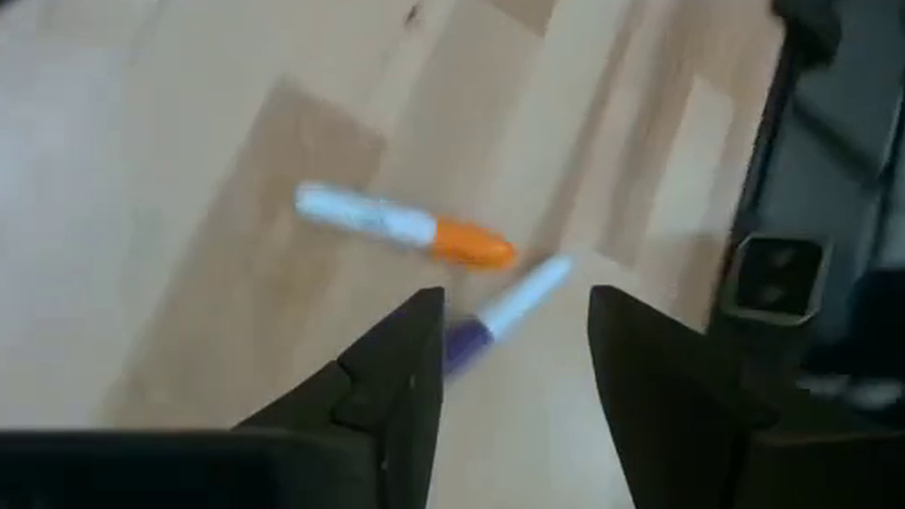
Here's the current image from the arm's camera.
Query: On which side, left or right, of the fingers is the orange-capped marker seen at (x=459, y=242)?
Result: left
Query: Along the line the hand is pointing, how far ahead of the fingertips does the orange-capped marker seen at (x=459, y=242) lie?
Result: 11.1cm
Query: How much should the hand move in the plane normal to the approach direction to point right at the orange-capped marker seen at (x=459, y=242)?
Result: left: 1.4cm, down: 3.1cm
